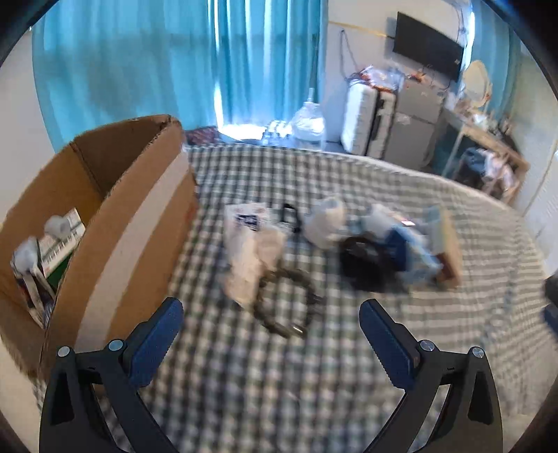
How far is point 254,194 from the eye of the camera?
303mm

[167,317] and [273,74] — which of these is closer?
[167,317]

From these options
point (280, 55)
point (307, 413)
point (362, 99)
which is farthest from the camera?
point (280, 55)

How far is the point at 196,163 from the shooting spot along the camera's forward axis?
337 mm

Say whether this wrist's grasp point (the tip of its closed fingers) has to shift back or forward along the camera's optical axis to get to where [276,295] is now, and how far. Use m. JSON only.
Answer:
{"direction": "forward", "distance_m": 0.094}

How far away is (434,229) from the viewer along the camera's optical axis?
215 mm

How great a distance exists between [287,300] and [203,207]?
176 millimetres

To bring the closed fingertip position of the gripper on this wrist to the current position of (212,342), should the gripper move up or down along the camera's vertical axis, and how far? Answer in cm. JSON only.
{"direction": "down", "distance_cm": 6.8}

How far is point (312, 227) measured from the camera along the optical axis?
24.4 centimetres

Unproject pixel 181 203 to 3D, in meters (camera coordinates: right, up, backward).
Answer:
(-0.099, 0.039, -0.223)

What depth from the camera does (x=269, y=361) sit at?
7.02 inches

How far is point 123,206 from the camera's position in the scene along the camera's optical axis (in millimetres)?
128

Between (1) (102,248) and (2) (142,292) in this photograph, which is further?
(2) (142,292)

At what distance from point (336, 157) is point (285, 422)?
37.7 centimetres

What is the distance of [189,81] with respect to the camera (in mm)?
1136

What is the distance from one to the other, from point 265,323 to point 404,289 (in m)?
0.169

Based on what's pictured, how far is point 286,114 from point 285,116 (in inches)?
0.95

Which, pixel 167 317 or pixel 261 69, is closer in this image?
pixel 167 317

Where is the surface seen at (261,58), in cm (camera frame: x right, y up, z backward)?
(-7.2, 148.0, -130.4)

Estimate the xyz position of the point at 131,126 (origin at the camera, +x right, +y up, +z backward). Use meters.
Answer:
(-0.167, 0.135, -0.193)

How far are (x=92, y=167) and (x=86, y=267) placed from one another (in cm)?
26.2

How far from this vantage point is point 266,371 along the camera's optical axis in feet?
0.563

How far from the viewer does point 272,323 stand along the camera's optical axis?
0.203 meters

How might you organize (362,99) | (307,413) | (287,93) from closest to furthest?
(307,413), (362,99), (287,93)

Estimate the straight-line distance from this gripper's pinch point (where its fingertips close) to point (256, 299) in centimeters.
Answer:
9.3

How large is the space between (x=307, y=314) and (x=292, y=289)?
1.27 inches

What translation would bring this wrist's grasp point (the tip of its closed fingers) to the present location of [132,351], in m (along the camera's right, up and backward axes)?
(-0.049, -0.006, 0.073)
